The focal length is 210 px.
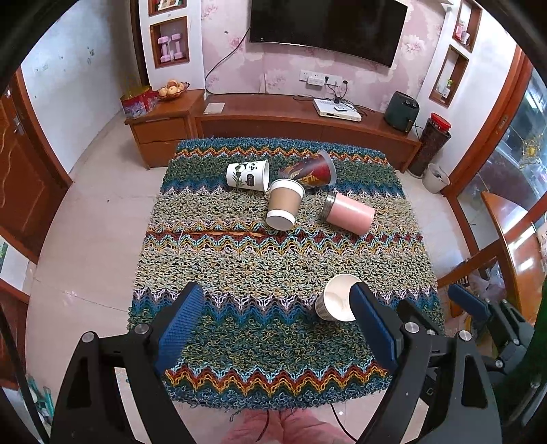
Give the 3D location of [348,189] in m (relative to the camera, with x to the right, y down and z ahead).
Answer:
(0.189, -0.101, 0.512)

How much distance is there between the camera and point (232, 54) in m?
1.131

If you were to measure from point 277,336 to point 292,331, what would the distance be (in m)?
0.027

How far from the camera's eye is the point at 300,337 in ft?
1.061

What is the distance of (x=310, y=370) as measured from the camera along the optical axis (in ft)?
0.962

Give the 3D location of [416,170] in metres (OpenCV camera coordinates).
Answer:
(1.321, -0.534, 1.579)

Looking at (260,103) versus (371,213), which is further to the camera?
(260,103)

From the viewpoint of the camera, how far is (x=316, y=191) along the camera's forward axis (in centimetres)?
49.7

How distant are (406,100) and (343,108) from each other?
55.2cm

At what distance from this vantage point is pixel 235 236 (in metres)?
0.417

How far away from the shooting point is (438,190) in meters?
1.503

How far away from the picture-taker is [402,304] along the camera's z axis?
0.140 m

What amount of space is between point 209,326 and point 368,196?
0.472 m

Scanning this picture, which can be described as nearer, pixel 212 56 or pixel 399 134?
pixel 212 56

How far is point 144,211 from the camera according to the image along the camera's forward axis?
121.0 cm

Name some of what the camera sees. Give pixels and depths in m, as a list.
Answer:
- cup (333,302): 0.281 m

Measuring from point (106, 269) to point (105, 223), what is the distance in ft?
1.219

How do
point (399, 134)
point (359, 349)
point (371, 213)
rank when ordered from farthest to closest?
1. point (399, 134)
2. point (371, 213)
3. point (359, 349)
